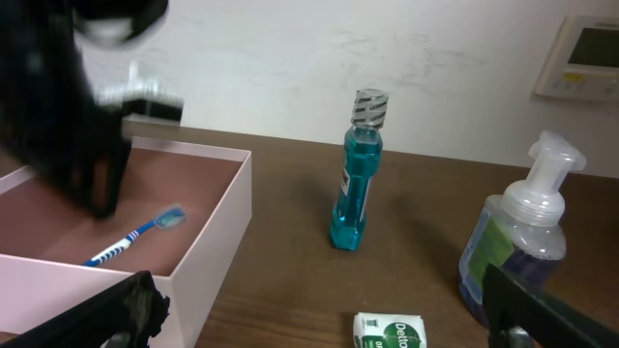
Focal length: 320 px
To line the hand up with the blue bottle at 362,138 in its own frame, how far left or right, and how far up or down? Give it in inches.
It's 2.0 in to the right and 0.9 in down in the gripper's frame.
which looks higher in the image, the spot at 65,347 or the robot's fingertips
The robot's fingertips are higher in the image.
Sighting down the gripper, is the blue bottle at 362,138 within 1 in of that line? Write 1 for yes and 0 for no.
0
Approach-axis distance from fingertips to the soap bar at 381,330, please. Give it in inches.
That'd be 3.8 in.
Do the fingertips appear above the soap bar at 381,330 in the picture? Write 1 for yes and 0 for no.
1.
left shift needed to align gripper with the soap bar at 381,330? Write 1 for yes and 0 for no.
0
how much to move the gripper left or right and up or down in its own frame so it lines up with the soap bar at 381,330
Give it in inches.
The alignment correction needed for the soap bar at 381,330 in the tool frame is 2.3 in to the right and 5.5 in down.
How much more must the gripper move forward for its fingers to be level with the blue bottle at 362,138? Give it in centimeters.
Approximately 21.5 cm.
